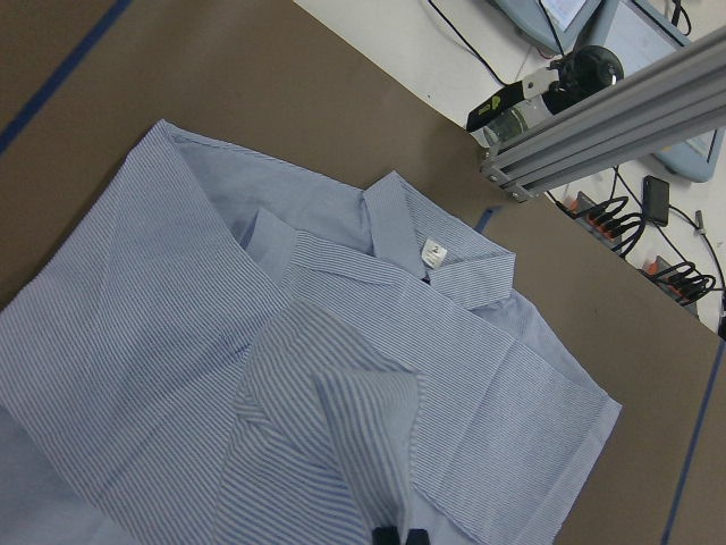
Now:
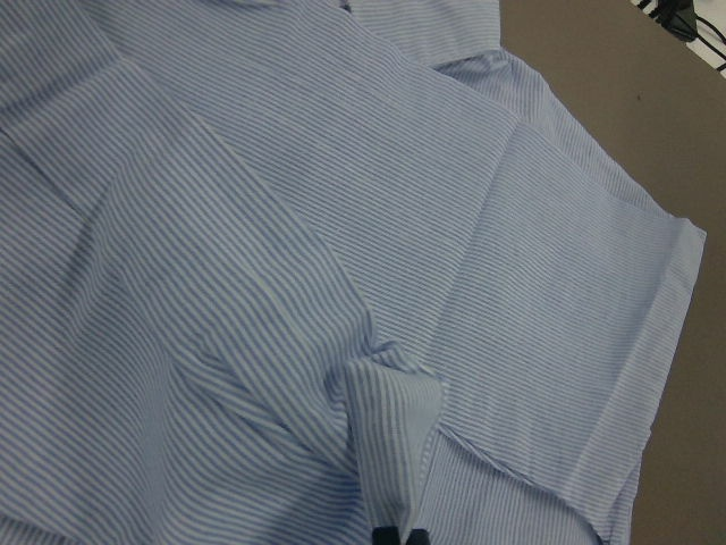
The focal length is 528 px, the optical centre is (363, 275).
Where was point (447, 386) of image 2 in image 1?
[452, 491]
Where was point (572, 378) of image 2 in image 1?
[521, 491]
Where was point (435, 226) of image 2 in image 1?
[459, 403]
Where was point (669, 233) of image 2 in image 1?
[598, 405]
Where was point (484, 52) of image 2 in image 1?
[501, 299]
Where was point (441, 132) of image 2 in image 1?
[470, 349]
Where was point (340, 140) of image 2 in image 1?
[416, 356]
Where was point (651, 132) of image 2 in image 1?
[600, 336]
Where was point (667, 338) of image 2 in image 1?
[582, 471]
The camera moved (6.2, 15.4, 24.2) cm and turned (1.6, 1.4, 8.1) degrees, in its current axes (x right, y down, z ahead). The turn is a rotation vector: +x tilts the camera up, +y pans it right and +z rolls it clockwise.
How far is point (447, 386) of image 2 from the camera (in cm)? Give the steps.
Same point in image 1: (452, 491)
Lens distortion: small
Corrected for the turn = (452, 491) rotated by (-1.6, -1.4, -8.1) degrees = (471, 493)
Parallax in y = 493 - 386 = 107 px
Pixels from centre = 493 - 275 = 218 px
Depth = (focal length × move down - pixels from centre × move ahead) / parallax = (528 × 15.4 - 218 × 24.2) / 107 = (8131.2 - 5275.6) / 107 = 2855.6 / 107 = 26.7 cm
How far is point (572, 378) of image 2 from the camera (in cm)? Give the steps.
Same point in image 1: (521, 491)
Lens distortion: small
Corrected for the turn = (521, 491) rotated by (-1.6, -1.4, -8.1) degrees = (539, 483)
Parallax in y = 483 - 378 = 105 px
Pixels from centre = 483 - 275 = 208 px
Depth = (focal length × move down - pixels from centre × move ahead) / parallax = (528 × 15.4 - 208 × 24.2) / 105 = (8131.2 - 5033.6) / 105 = 3097.6 / 105 = 29.5 cm
